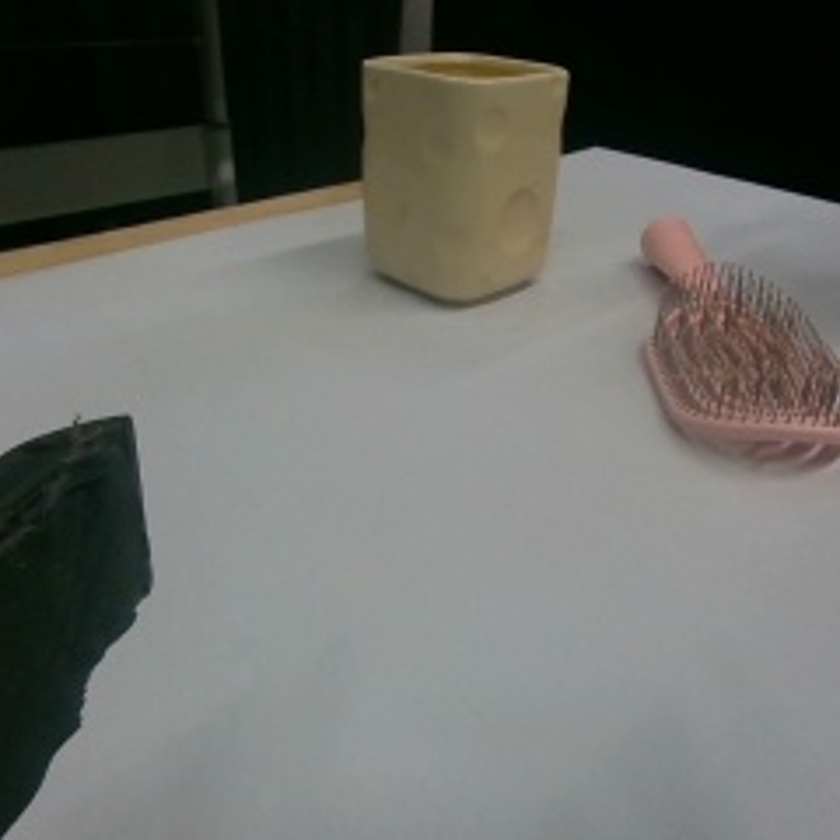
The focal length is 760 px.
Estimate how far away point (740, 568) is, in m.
0.236
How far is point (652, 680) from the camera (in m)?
0.198
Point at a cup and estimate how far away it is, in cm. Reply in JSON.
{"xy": [460, 155], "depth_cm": 34.8}
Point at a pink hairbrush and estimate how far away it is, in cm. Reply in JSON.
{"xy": [761, 393], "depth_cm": 31.4}
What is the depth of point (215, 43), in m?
1.675
